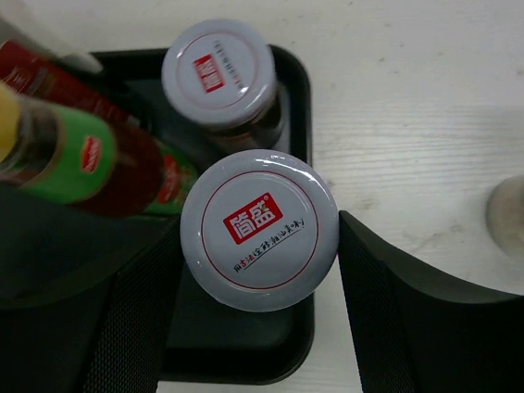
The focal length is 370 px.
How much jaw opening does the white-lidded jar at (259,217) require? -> 6.0 cm
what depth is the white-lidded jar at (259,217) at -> 13.9 cm
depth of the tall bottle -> 13.2 cm
